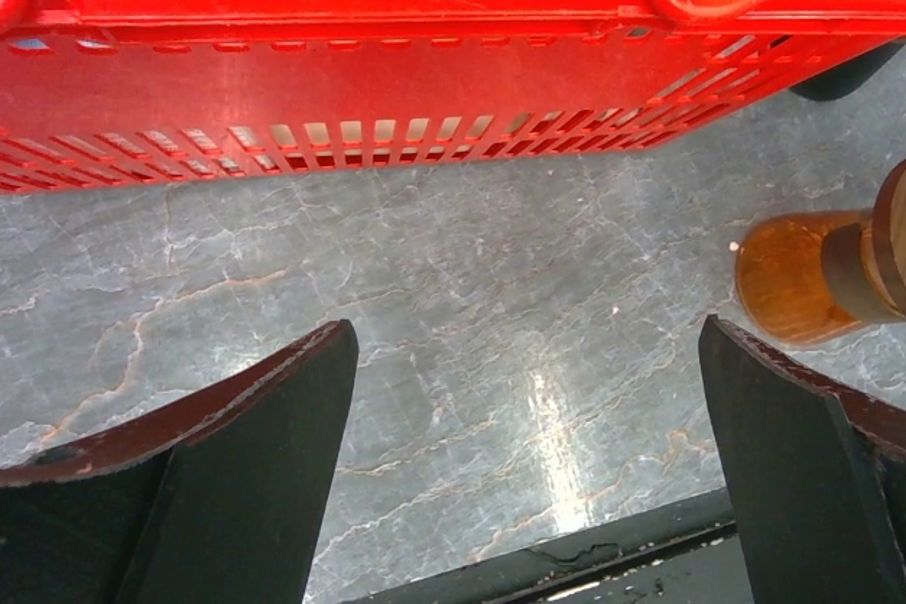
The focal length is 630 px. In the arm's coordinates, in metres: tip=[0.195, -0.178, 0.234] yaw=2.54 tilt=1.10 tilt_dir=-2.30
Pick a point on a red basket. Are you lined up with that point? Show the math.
Red basket: at (208, 72)
Where the gripper would land if it went straight down: (433, 368)
Offset right in the picture: about -0.090 m
Offset up in the picture: about 0.085 m
Picture right, in the arm's axes = (cos(yaw), sin(yaw)) = (cos(2.54), sin(2.54)) = (-0.824, 0.566)
Picture up, in the arm's axes = (-sin(yaw), cos(yaw)) = (-0.566, -0.824)
Move = offset right * picture right + offset up * picture up = -0.090 * (-0.824, 0.566) + 0.085 * (-0.566, -0.824) = (0.026, -0.121) m
New position = tip + move = (0.195, -0.178) + (0.026, -0.121) = (0.221, -0.299) m
Length of the move = sqrt(0.026^2 + (-0.121)^2) = 0.124 m
Lined up (within 0.02 m)? 0.124 >= 0.02, so no
